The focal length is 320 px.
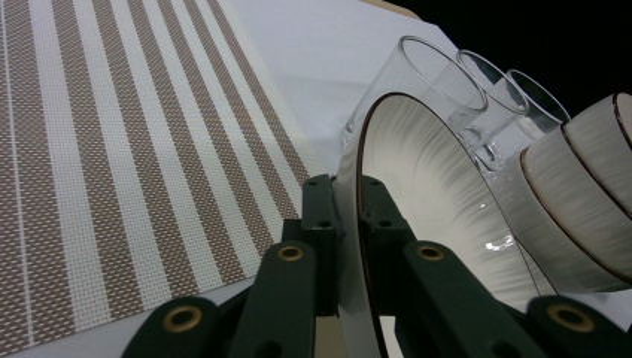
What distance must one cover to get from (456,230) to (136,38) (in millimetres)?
249

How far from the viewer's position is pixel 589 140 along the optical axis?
7.71 inches

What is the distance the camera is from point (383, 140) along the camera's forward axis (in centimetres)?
17.0

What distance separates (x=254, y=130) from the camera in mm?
222

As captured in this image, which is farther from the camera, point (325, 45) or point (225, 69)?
point (325, 45)

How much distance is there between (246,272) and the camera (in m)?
0.16

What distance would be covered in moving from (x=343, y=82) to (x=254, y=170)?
0.537ft

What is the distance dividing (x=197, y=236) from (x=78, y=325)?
57 mm

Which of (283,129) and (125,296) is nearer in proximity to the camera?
(125,296)

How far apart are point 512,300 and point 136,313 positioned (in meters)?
0.20

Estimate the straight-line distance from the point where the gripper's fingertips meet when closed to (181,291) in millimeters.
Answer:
85

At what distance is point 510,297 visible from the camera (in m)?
0.19

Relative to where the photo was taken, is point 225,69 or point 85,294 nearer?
point 85,294

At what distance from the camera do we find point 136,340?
5.0 cm

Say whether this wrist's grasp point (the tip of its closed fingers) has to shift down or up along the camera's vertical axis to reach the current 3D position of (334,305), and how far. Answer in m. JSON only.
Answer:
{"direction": "down", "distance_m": 0.024}

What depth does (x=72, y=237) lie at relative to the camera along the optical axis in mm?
134

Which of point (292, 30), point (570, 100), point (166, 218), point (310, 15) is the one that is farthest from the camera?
point (570, 100)

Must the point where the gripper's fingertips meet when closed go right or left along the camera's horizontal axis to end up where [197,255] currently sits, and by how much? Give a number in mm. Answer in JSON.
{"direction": "left", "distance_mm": 66}

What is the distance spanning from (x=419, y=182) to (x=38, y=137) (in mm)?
197

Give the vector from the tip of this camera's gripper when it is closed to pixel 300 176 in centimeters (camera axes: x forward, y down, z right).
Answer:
(10.3, -0.9, -1.9)

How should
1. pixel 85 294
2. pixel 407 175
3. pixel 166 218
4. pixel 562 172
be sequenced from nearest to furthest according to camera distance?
pixel 85 294 → pixel 166 218 → pixel 407 175 → pixel 562 172

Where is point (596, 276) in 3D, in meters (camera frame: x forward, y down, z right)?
(0.204, 0.062, 0.179)

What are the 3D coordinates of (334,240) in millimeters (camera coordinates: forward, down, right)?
(81, 15, 5)

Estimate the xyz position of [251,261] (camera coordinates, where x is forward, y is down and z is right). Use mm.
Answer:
(165, 42, -33)

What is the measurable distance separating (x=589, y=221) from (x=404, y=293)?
0.19 metres

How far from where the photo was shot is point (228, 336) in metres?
0.06

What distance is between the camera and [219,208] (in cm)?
17.4
